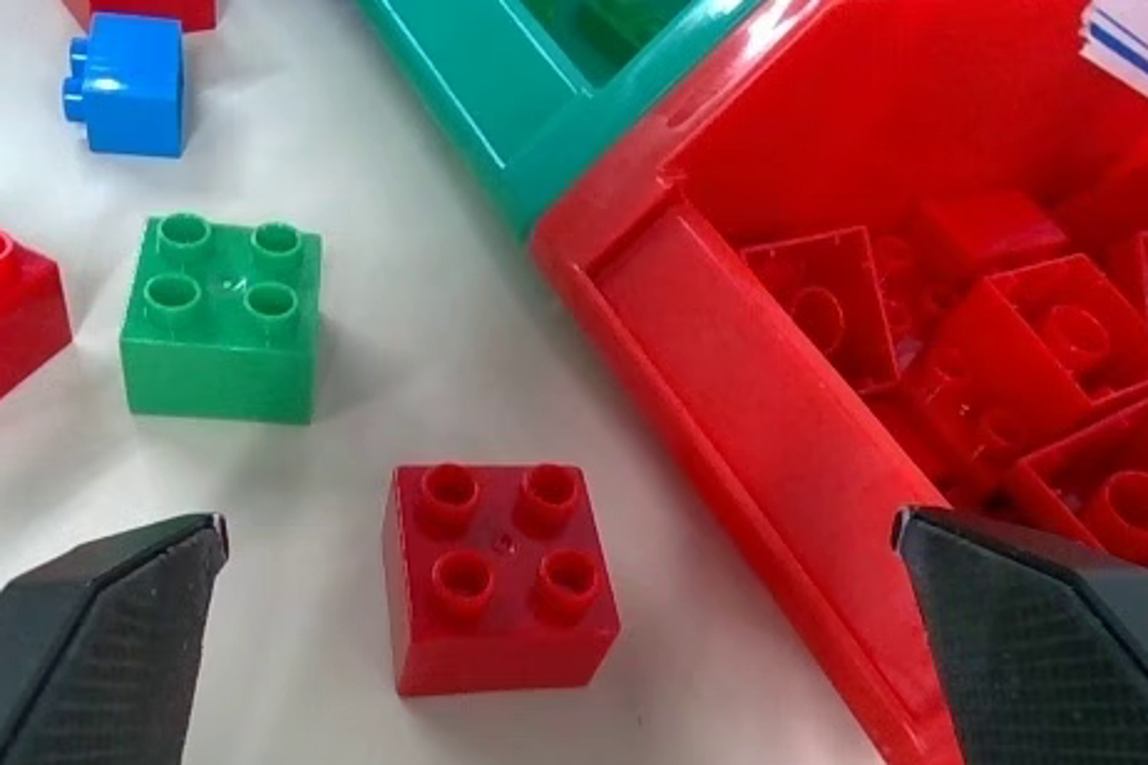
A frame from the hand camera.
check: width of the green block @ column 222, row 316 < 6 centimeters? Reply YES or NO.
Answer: YES
